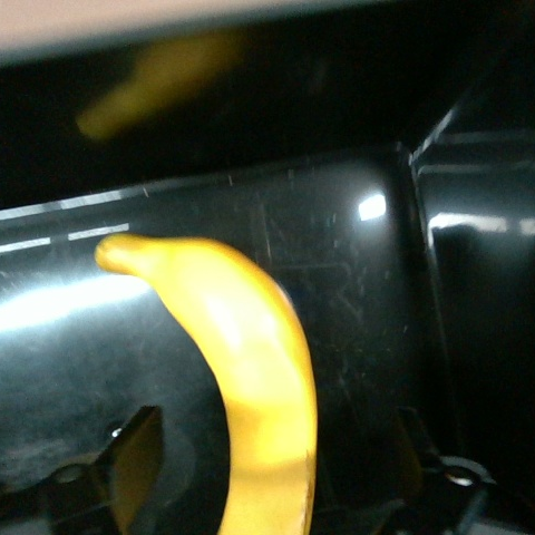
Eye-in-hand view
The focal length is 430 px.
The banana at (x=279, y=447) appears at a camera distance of 6 in.
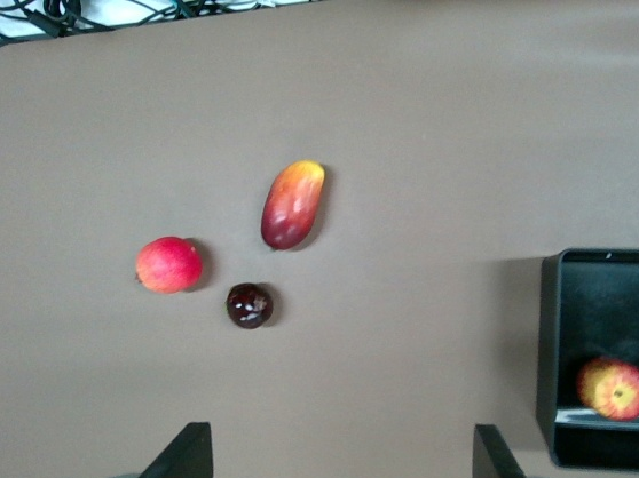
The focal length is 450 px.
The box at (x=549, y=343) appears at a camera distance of 20 in.
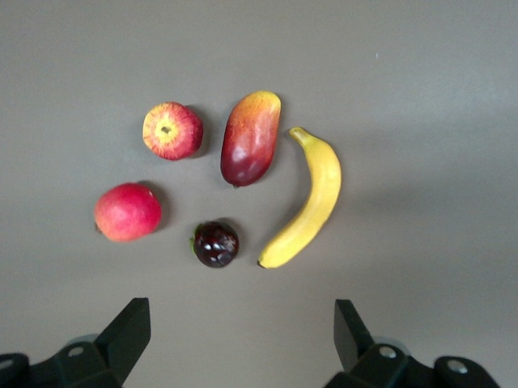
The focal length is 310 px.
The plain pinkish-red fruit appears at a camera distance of 15 in.
